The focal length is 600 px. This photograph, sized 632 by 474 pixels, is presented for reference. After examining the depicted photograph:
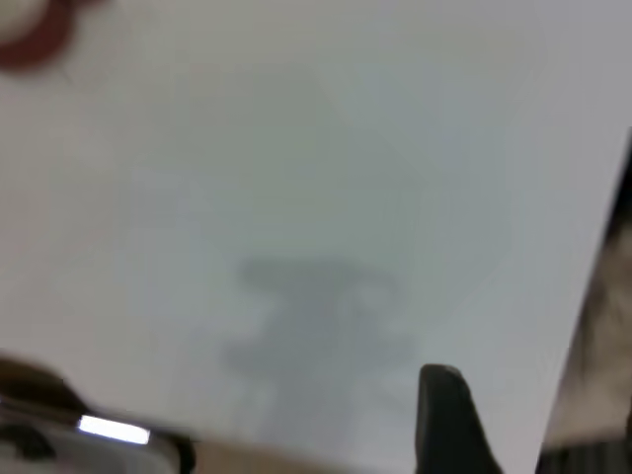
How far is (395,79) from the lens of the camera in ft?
1.790

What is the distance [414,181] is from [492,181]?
0.074 m

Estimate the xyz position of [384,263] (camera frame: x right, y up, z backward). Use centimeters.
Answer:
(6.7, -1.9, -54.2)

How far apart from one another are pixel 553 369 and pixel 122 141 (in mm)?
438

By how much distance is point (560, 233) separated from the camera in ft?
1.852

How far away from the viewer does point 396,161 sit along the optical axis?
0.545 meters

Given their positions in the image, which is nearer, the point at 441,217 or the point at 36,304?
the point at 36,304

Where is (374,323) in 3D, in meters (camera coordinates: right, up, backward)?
(0.058, -0.073, -0.540)

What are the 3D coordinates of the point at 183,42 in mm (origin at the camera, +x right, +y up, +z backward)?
(-110, 172, -521)

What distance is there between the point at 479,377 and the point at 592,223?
0.180m

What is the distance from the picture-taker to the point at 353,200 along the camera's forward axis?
1.767 ft

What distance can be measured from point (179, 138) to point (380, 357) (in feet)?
0.861

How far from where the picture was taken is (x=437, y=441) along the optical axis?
95mm

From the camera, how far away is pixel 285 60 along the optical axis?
0.533m

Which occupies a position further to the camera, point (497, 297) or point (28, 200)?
point (497, 297)

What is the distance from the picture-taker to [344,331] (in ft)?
1.757

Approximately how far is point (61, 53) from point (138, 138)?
0.306ft

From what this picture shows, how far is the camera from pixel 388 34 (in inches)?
21.47

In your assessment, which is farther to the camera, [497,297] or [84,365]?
[497,297]

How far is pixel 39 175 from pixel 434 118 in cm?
34.5

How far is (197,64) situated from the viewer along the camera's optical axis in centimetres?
52.2
